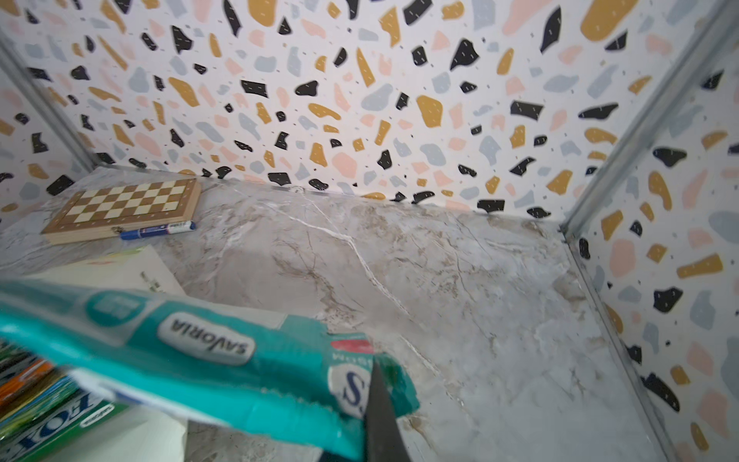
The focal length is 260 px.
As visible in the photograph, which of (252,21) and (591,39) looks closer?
(591,39)

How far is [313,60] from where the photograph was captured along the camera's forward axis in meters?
0.45

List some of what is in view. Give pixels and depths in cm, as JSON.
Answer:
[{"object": "blue pen", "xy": [158, 231], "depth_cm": 50.1}]

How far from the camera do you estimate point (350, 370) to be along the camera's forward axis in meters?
0.08

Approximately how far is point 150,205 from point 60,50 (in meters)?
0.34

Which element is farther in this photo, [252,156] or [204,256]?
[252,156]

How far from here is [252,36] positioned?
448 millimetres

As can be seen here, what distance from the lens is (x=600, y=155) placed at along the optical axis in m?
0.47

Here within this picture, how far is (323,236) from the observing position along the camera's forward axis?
512 mm

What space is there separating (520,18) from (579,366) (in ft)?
1.51

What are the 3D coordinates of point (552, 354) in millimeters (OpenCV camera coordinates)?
(265, 164, 362)

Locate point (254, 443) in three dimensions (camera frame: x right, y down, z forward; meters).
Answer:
(-0.124, 0.229, 0.295)

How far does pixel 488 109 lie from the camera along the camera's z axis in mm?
452

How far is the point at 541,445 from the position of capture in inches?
11.55

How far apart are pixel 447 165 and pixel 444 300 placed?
0.26 m

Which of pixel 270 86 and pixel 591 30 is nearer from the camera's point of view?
pixel 591 30

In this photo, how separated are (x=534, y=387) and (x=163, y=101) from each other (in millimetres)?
822

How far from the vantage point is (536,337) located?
0.38 meters
